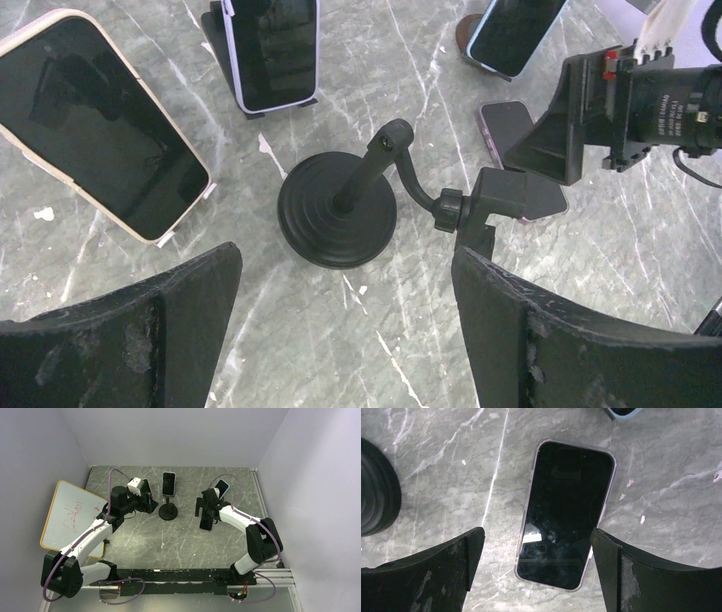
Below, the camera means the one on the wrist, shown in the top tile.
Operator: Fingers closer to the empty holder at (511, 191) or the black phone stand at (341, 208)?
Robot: My pick is the empty holder.
